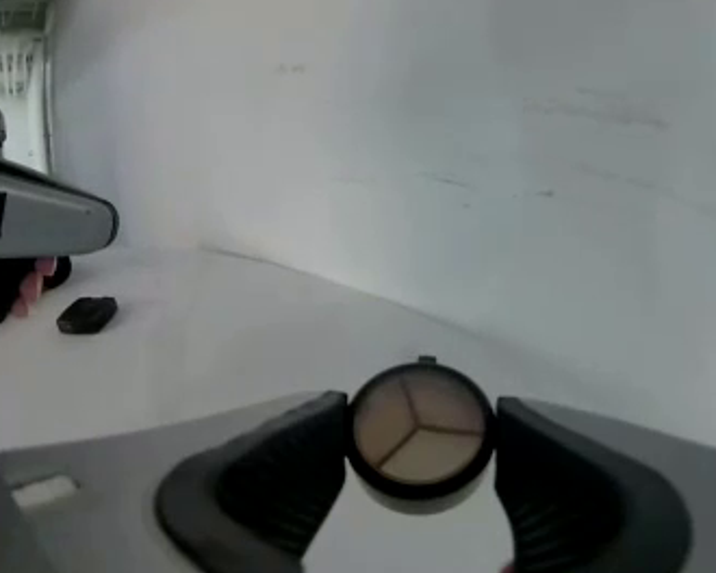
### The round compact and the surface at (361, 64): which of them is farther from the lens?
surface at (361, 64)

### What is the distance between the camera and the surface at (359, 409) in cm?
10.5

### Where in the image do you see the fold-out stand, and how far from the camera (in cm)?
fold-out stand not visible

